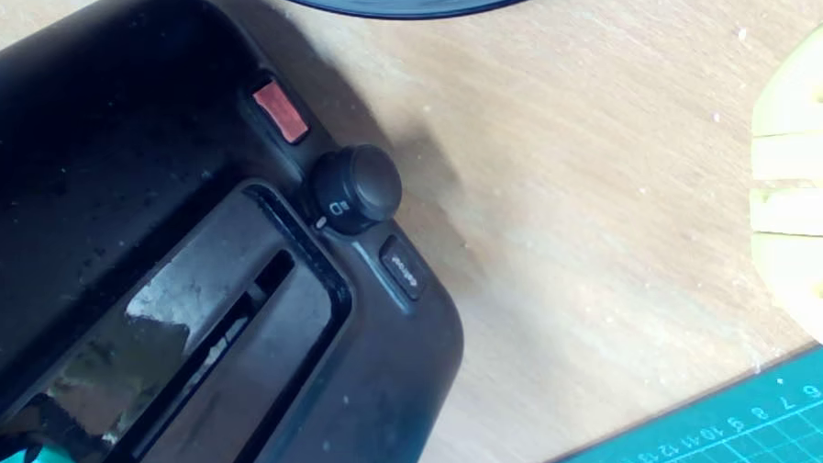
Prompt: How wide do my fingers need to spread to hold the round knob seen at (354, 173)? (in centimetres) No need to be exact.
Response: Probably around 4cm.

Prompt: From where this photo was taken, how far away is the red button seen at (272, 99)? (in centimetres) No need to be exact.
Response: The camera is 28cm from the red button seen at (272, 99).

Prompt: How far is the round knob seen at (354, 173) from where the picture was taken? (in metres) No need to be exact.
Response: Roughly 0.27m.

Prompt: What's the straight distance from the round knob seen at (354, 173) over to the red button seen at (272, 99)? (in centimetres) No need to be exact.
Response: It comes to 5cm.

